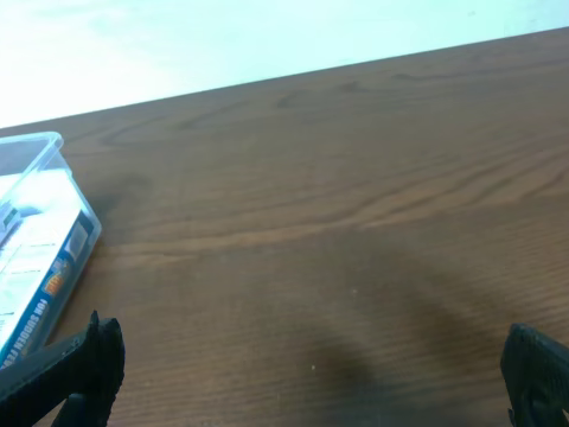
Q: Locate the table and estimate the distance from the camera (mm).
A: (254, 154), 436 millimeters
